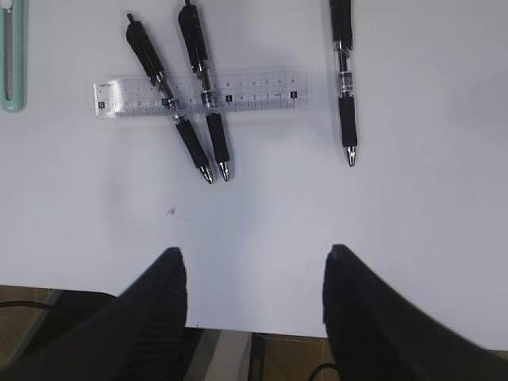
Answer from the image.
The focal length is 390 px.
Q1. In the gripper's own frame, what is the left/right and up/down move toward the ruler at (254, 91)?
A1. 6 millimeters right, then 8 millimeters up

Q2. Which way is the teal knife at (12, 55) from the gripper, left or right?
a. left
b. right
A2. a

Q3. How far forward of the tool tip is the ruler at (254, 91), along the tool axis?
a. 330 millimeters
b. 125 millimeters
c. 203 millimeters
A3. c

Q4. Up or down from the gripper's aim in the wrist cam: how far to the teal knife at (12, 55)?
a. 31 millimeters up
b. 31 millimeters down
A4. a

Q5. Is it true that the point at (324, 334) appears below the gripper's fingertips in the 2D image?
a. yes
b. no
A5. a

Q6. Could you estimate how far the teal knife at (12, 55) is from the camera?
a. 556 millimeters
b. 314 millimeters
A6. b

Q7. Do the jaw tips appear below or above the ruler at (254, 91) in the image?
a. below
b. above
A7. a

